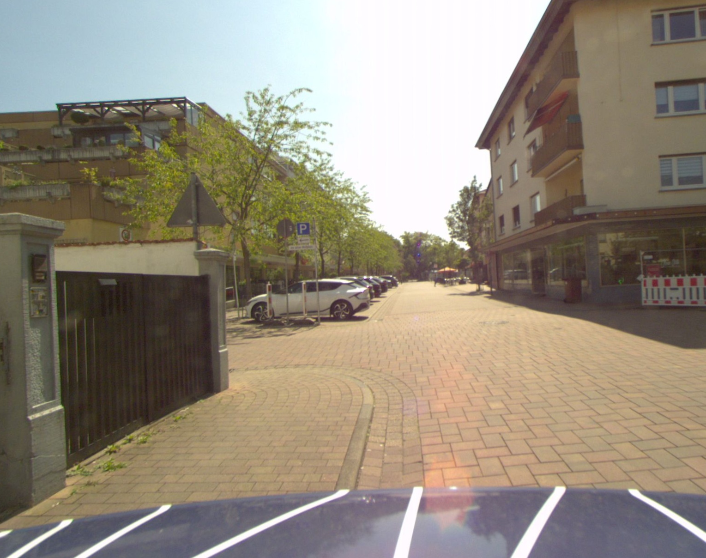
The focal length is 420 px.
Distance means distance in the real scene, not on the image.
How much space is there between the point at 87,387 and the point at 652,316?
519 inches

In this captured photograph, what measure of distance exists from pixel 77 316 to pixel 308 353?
604 cm

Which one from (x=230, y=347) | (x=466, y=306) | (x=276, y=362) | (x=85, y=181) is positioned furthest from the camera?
(x=85, y=181)

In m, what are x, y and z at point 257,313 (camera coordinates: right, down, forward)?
(-3.27, 1.25, 16.17)

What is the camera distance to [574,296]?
15.3 m

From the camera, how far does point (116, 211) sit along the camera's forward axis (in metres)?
20.2

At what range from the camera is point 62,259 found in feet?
63.2

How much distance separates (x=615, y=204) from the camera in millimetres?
14738

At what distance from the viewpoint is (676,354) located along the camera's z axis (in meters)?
6.51

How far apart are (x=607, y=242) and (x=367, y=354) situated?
15.1m

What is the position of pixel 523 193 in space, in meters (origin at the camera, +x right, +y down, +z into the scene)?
(10.26, -5.08, 23.54)

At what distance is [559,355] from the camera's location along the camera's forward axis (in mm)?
7068

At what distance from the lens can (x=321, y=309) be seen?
1569 centimetres

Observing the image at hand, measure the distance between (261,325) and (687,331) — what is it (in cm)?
1330

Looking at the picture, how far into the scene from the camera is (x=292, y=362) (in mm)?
8770

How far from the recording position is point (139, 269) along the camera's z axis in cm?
611

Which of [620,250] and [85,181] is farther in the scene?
[85,181]

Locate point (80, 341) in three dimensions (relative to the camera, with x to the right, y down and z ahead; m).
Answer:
(-2.17, 0.51, 3.86)

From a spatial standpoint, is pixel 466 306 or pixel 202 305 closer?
pixel 202 305

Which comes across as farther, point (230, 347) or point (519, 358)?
point (230, 347)

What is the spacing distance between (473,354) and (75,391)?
606cm

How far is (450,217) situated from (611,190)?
18.3 meters

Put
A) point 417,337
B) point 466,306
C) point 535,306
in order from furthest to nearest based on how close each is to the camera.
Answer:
1. point 466,306
2. point 535,306
3. point 417,337
